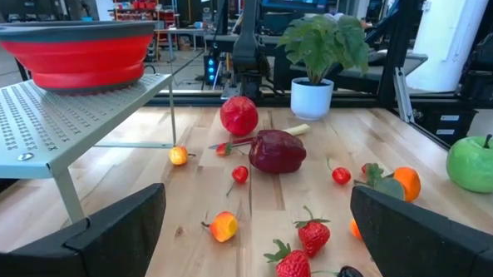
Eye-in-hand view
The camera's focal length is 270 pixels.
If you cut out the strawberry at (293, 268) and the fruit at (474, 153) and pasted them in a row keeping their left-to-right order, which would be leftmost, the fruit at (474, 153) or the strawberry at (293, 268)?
the strawberry
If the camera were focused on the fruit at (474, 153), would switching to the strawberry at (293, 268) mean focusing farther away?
no
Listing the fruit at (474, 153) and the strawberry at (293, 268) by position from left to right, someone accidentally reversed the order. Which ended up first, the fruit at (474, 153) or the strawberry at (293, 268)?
the fruit
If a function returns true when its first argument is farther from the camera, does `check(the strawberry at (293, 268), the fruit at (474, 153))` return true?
no
